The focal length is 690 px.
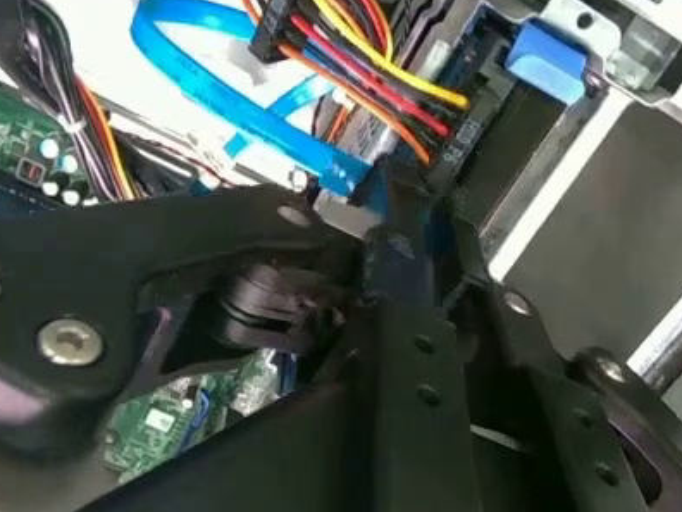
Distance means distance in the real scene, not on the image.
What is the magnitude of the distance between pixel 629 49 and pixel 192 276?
105mm

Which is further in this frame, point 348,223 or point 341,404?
point 348,223

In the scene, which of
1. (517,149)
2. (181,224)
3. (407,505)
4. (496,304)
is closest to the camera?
(407,505)

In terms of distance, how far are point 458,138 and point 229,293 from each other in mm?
70

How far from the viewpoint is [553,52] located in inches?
5.54

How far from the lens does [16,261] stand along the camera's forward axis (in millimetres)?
76

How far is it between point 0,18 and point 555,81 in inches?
5.66

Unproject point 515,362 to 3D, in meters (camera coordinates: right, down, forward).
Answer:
(0.027, 0.017, 0.105)

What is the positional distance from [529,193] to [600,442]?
8.4 cm

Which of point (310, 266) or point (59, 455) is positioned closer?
point (59, 455)

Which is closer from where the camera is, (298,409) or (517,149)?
(298,409)

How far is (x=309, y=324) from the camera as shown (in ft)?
0.367

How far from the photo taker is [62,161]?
296mm

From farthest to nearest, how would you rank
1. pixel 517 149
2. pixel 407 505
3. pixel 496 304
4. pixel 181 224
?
1. pixel 517 149
2. pixel 496 304
3. pixel 181 224
4. pixel 407 505

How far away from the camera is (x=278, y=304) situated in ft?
0.354

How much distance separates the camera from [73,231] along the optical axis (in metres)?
0.085

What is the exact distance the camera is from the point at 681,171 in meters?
0.201

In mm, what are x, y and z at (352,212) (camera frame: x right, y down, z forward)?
(2, -8, 128)

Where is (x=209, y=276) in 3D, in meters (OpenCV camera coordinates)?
(-0.018, 0.003, 0.096)

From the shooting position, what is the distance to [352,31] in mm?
148

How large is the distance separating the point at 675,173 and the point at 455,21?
0.093 meters

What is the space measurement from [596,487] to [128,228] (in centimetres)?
6.6

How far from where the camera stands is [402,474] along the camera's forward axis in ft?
0.222
